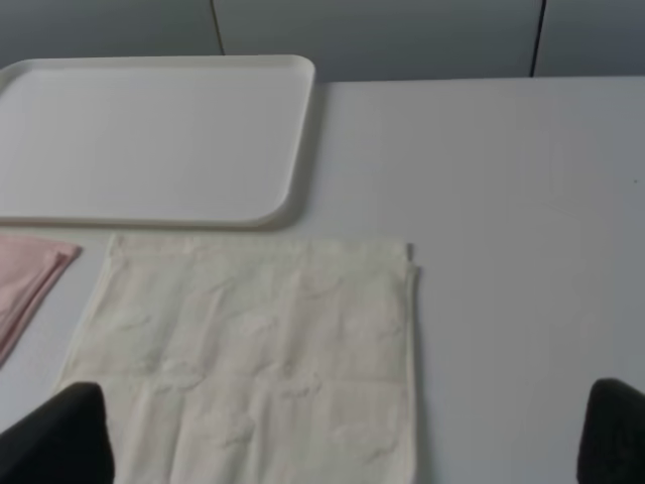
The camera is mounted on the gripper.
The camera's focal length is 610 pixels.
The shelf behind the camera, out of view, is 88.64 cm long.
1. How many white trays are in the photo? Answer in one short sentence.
There is one white tray.
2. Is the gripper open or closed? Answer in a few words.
It is open.
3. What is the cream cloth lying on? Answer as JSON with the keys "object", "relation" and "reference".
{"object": "cream cloth", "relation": "on", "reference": "table"}
4. How far apart are pixel (207, 86) and the cream towel at (262, 354) in real space, point to point? Tell me briefly.
About 0.353 m apart.
5. Distance, pixel (614, 69) to pixel (133, 234)? Tell me briefly.
It comes to 0.534 m.
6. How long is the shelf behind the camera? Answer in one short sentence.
The shelf is 88.64 cm long.
